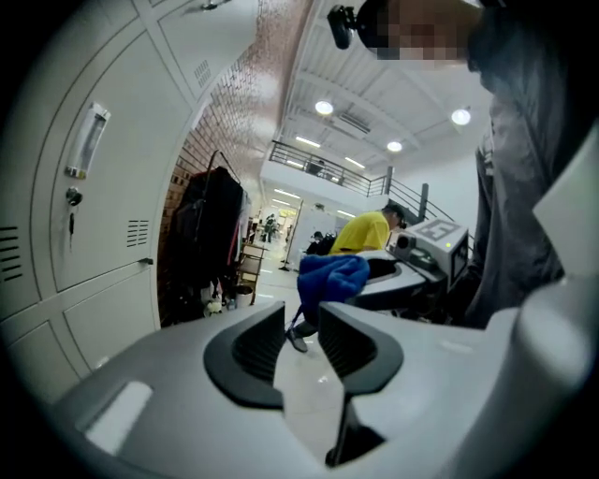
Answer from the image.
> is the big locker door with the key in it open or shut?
It looks shut.
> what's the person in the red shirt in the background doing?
The shirt is yellow, not red; they're bending over.
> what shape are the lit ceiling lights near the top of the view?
The ones nearest the top look round, while some further back are long strips.
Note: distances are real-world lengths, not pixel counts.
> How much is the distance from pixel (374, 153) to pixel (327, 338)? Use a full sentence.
The segment joining pixel (374, 153) and pixel (327, 338) has a length of 5.28 meters.
